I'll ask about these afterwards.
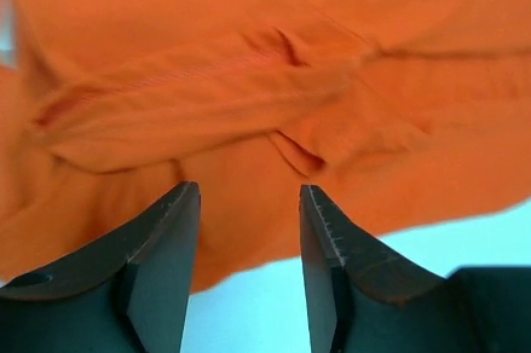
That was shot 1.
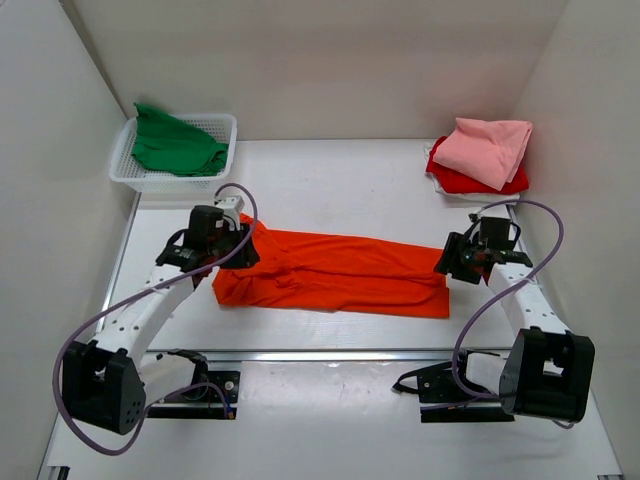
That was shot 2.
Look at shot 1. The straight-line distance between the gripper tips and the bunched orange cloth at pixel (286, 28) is 12.9 centimeters.
